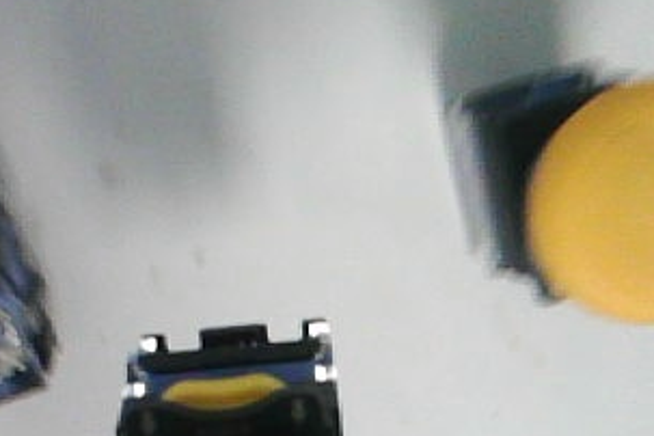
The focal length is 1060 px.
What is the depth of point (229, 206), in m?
0.24
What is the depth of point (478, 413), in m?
0.25
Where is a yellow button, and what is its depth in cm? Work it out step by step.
Location: (652, 203)
Edges: (652, 80), (652, 320)
Apparent span = 320 - 80 = 240 px
Actual span: about 3.8 cm
Depth = focal length * actual span / apparent span = 1060 * 3.8 / 240 = 16.8 cm
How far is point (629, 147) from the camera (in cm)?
16.4
